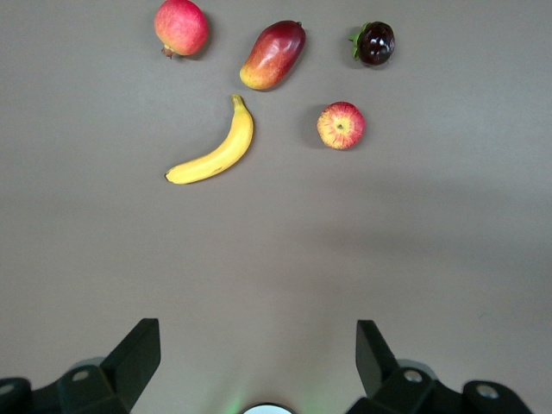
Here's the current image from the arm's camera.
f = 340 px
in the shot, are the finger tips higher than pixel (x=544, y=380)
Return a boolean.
true
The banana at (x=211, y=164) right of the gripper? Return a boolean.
false
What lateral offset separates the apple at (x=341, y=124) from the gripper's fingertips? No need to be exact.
right by 107 millimetres
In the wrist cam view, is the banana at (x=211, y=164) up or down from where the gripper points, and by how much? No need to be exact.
up by 105 millimetres
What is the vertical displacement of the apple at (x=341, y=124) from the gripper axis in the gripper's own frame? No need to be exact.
up by 164 millimetres
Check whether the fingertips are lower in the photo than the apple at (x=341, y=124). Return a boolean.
true
